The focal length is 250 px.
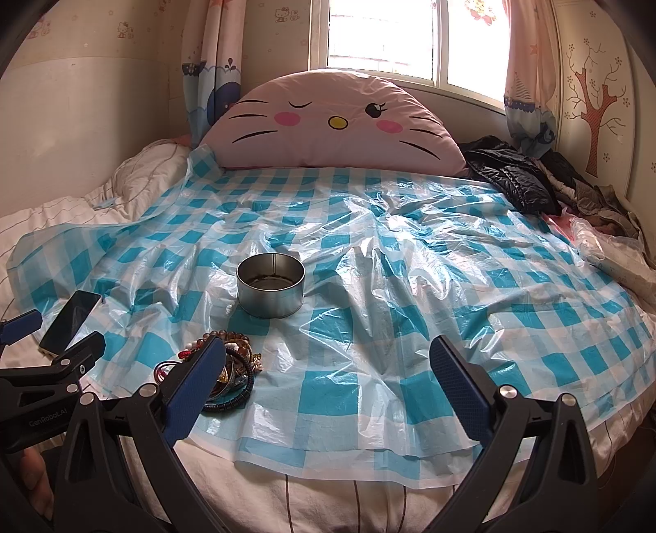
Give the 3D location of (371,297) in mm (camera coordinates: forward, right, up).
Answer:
(338, 62, -41)

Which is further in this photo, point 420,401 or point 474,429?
point 420,401

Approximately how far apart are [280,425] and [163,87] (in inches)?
60.50

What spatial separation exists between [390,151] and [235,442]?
957 mm

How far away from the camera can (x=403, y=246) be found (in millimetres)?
482

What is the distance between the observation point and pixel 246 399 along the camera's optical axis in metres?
0.218

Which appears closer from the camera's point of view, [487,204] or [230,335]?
[230,335]

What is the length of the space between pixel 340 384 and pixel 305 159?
870mm

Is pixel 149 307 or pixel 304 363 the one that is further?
pixel 149 307

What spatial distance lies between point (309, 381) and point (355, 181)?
0.735m

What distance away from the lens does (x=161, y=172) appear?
69.3cm

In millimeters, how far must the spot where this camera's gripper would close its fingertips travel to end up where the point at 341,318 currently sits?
210

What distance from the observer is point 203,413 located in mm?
196

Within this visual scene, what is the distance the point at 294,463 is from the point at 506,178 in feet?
3.459

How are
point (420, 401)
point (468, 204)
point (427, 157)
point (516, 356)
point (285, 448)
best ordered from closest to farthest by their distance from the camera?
point (285, 448)
point (420, 401)
point (516, 356)
point (468, 204)
point (427, 157)

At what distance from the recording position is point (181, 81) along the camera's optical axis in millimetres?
909

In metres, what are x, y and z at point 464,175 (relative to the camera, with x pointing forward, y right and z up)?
(0.868, 0.561, 0.370)

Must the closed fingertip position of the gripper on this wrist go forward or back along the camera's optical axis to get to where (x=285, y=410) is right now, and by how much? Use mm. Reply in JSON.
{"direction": "forward", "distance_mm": 78}

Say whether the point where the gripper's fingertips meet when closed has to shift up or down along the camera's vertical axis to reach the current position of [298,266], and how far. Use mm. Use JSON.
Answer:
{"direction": "up", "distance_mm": 37}

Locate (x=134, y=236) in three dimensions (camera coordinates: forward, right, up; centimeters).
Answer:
(48.7, -46.9, 7.4)

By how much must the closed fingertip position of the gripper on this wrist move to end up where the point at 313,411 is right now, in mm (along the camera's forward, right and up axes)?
(78, -13, -98)

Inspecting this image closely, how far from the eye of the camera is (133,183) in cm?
63.1

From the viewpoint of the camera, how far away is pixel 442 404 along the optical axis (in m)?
0.203

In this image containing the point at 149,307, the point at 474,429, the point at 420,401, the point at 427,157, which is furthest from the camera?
the point at 427,157

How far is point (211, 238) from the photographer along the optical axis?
49.2 cm

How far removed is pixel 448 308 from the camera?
326 millimetres

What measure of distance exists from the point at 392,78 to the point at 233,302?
1348mm
